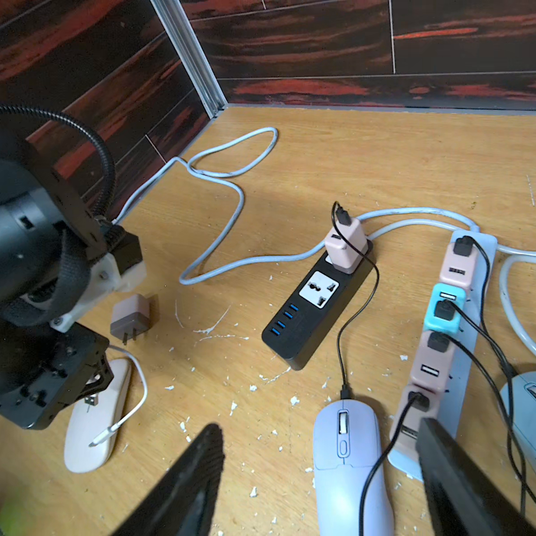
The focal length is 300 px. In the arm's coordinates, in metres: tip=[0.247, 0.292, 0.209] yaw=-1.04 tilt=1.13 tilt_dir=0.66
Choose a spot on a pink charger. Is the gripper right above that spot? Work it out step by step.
Pink charger: at (130, 317)
Going straight down, the gripper lands at: (378, 481)
Gap right in the picture ≈ -0.298 m
Gap up in the picture ≈ 0.166 m
Picture right, in the arm's axes = (cos(yaw), sin(yaw)) = (cos(-1.04), sin(-1.04)) = (0.506, -0.862)
Picture up, in the arm's axes = (-sin(yaw), cos(yaw)) = (0.862, 0.506)
Move = gap right · picture right + gap up · picture up = -0.298 · (0.506, -0.862) + 0.166 · (0.862, 0.506) = (-0.008, 0.341) m
Goal = tip + move = (0.247, 0.292) + (-0.008, 0.341) = (0.239, 0.633) m
Distance to move = √((-0.008)² + 0.341²) = 0.341 m
Lined up (within 0.02 m)? 0.341 ≥ 0.02, so no
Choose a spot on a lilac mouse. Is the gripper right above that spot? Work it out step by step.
Lilac mouse: at (347, 455)
Going straight down, the gripper lands at: (378, 481)
Gap right in the picture ≈ -0.022 m
Gap up in the picture ≈ 0.016 m
Picture right, in the arm's axes = (cos(yaw), sin(yaw)) = (cos(-1.04), sin(-1.04)) = (0.506, -0.862)
Picture up, in the arm's axes = (-sin(yaw), cos(yaw)) = (0.862, 0.506)
Move = gap right · picture right + gap up · picture up = -0.022 · (0.506, -0.862) + 0.016 · (0.862, 0.506) = (0.003, 0.027) m
Goal = tip + move = (0.247, 0.292) + (0.003, 0.027) = (0.250, 0.319) m
Distance to move = √(0.003² + 0.027²) = 0.027 m
Lined up (within 0.02 m)? 0.027 ≥ 0.02, so no
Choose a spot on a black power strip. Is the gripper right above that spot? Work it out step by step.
Black power strip: at (297, 335)
Going straight down, the gripper lands at: (378, 481)
Gap right in the picture ≈ -0.069 m
Gap up in the picture ≈ 0.118 m
Picture right, in the arm's axes = (cos(yaw), sin(yaw)) = (cos(-1.04), sin(-1.04)) = (0.506, -0.862)
Picture up, in the arm's axes = (-sin(yaw), cos(yaw)) = (0.862, 0.506)
Move = gap right · picture right + gap up · picture up = -0.069 · (0.506, -0.862) + 0.118 · (0.862, 0.506) = (0.067, 0.119) m
Goal = tip + move = (0.247, 0.292) + (0.067, 0.119) = (0.314, 0.411) m
Distance to move = √(0.067² + 0.119²) = 0.137 m
Lined up (within 0.02 m)? 0.137 ≥ 0.02, so no
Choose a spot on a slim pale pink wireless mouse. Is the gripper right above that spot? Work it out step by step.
Slim pale pink wireless mouse: at (87, 432)
Going straight down, the gripper lands at: (378, 481)
Gap right in the picture ≈ -0.304 m
Gap up in the picture ≈ 0.043 m
Picture right, in the arm's axes = (cos(yaw), sin(yaw)) = (cos(-1.04), sin(-1.04)) = (0.506, -0.862)
Picture up, in the arm's axes = (-sin(yaw), cos(yaw)) = (0.862, 0.506)
Move = gap right · picture right + gap up · picture up = -0.304 · (0.506, -0.862) + 0.043 · (0.862, 0.506) = (-0.117, 0.284) m
Goal = tip + move = (0.247, 0.292) + (-0.117, 0.284) = (0.130, 0.576) m
Distance to move = √((-0.117)² + 0.284²) = 0.307 m
Lined up (within 0.02 m)? 0.307 ≥ 0.02, so no
